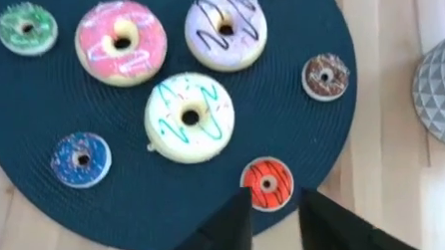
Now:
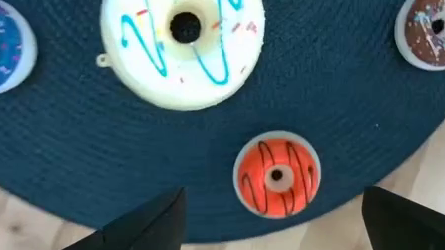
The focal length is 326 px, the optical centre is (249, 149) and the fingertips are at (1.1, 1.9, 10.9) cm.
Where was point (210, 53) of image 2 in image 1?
[208, 124]
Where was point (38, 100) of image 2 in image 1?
[115, 184]
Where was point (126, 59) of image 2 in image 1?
[165, 140]
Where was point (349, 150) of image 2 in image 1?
[304, 157]
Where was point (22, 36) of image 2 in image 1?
[105, 147]
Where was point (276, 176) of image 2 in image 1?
[266, 184]
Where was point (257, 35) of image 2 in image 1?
[230, 108]
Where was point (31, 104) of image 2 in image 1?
[112, 187]
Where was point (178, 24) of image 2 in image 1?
[186, 117]
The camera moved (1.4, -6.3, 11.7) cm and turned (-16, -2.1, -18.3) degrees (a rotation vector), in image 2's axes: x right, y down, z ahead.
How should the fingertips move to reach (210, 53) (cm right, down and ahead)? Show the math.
Match in image 1: (208, 124)
Lens distortion: small
With the camera's turn undone = (208, 124) rotated by (16, 2.1, 18.3) degrees = (243, 19)
Shift in y = 19 - 53 = -34 px
Pixels from centre = 19 - 149 = -130 px
Depth = (focal length * move down - pixels from centre * move ahead) / shift = (326 * (-6.3) - (-130) * 11.7) / (-34) = (-2053.8 - (-1521)) / (-34) = -532.8 / (-34) = 15.7 cm
Right of the camera = (x - centre x) * depth / focal length = (210 - 249) * 15.7 / 326 = -1.9 cm
Down from the camera = (y - centre y) * depth / focal length = (53 - 149) * 15.7 / 326 = -4.6 cm
Offset = (right, down, depth) - fingertips = (-1.9, -4.6, 15.7) - (1.1, 1.9, 10.9) = (-3.0, -6.5, 4.8) cm
Is that point where the fingertips would close? no
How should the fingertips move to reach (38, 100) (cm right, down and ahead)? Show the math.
Match in image 1: (115, 184)
Lens distortion: small
With the camera's turn undone = (115, 184) rotated by (16, 2.1, 18.3) degrees = (136, 51)
Shift in x = 136 - 38 = 98 px
Pixels from centre = 136 - 249 = -113 px
Depth = (focal length * move right - pixels from centre * move ahead) / shift = (326 * 1.4 - (-113) * 11.7) / 98 = (456.4 - (-1322.1)) / 98 = 1778.5 / 98 = 18.1 cm
Right of the camera ≈ -11.9 cm
Down from the camera ≈ -2.8 cm
Offset = (right, down, depth) - fingertips = (-11.9, -2.8, 18.1) - (1.1, 1.9, 10.9) = (-13.0, -4.7, 7.2) cm
Is that point where the fingertips would close? no
